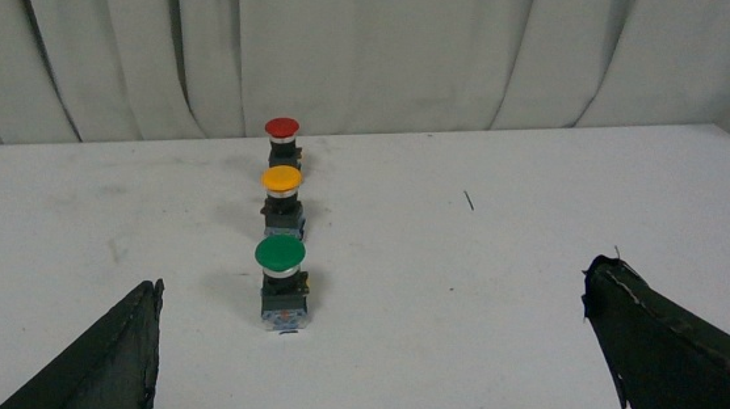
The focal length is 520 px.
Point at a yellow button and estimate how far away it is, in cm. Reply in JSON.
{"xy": [279, 178], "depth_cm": 48.4}
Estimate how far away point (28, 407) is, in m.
0.07
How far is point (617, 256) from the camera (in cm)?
49.1
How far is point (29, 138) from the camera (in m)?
0.71
